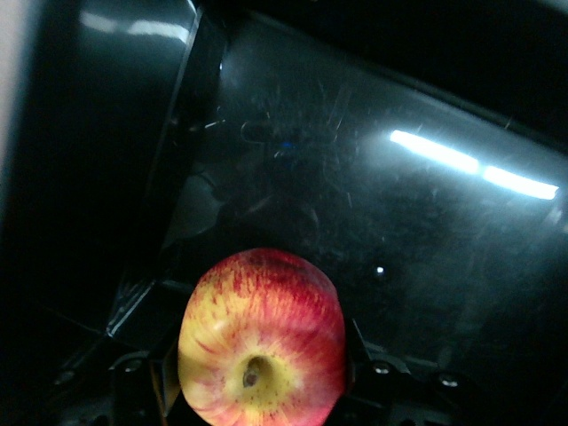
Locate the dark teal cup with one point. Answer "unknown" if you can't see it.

unknown

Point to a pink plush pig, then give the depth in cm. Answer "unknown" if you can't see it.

unknown

